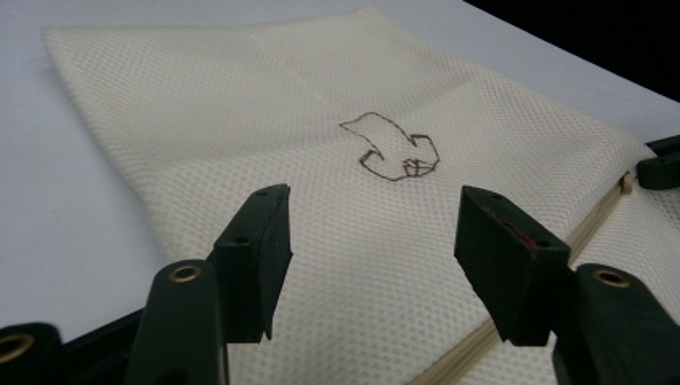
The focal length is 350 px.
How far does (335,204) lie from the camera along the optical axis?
0.610 feet

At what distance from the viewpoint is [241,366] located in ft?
0.42

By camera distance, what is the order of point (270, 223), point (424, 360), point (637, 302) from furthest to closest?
1. point (424, 360)
2. point (270, 223)
3. point (637, 302)

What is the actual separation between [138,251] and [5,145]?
0.336ft

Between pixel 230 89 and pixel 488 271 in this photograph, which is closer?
pixel 488 271

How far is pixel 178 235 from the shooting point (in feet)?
0.52

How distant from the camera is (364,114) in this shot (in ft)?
0.81

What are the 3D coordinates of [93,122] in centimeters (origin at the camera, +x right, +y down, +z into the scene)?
(-14.5, -4.1, 20.3)

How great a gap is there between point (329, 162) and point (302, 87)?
9.0 centimetres

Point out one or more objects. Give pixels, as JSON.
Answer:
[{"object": "mesh", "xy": [377, 233]}]

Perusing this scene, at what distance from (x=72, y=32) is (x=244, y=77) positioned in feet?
0.39

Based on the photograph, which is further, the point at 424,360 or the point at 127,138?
the point at 127,138

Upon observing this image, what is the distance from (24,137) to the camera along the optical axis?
0.619ft

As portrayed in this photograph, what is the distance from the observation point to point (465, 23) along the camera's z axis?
0.43 m

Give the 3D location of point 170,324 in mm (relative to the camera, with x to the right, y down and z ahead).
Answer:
(-27, 21, 55)

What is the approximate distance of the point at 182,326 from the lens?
5.4 centimetres

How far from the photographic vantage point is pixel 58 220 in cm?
16.0

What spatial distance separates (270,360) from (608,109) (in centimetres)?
38.4
